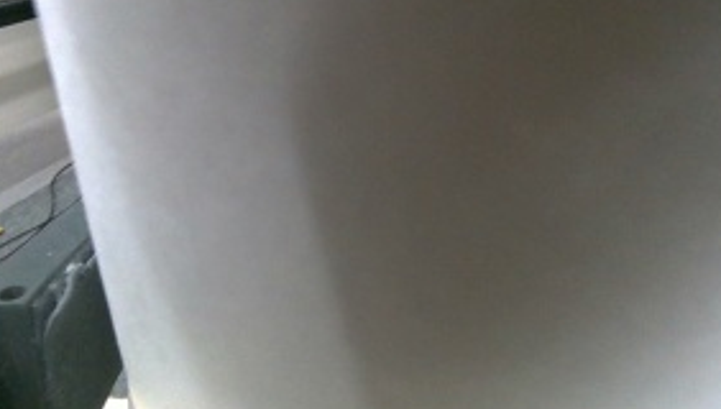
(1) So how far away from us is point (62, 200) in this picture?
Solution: roughly 1663mm
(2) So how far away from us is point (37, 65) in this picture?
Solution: roughly 1532mm
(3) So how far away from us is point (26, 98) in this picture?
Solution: roughly 1549mm
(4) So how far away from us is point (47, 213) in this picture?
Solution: roughly 1609mm
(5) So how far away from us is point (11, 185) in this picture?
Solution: roughly 1679mm
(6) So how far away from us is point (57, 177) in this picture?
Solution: roughly 1750mm
